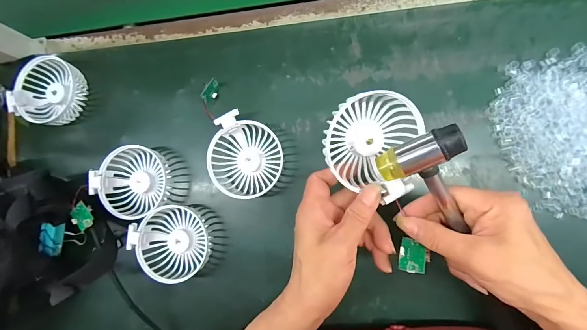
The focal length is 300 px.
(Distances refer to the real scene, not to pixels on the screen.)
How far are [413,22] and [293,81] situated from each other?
0.514 feet

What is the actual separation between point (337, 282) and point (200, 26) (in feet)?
1.176

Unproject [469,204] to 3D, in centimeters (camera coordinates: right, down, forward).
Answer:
(13.4, 3.0, 22.8)

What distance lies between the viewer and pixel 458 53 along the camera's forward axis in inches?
13.60

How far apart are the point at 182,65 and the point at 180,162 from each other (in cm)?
13.0

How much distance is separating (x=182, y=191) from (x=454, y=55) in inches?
14.86

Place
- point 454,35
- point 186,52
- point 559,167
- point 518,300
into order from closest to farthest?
point 518,300 → point 559,167 → point 454,35 → point 186,52

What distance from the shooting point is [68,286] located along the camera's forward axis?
39.0 centimetres

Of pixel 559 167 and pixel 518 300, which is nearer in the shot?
pixel 518 300

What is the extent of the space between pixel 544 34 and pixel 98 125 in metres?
0.558

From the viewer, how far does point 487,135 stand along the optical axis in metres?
0.337

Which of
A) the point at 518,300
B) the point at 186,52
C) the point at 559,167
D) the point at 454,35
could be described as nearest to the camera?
the point at 518,300

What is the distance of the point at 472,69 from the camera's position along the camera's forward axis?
34.2 cm

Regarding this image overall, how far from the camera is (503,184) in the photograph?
0.331 m

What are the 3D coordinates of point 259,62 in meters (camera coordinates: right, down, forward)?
(-0.044, -0.131, 0.384)

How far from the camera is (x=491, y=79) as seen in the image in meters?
0.338

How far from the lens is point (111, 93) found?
41.5 cm

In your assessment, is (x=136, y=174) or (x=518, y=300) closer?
(x=518, y=300)

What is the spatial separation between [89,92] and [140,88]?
71mm

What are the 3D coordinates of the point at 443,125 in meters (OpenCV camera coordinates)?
(0.171, -0.046, 0.343)

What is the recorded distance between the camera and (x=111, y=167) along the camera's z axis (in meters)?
0.384

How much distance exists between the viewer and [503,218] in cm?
21.2

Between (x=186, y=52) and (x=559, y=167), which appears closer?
(x=559, y=167)
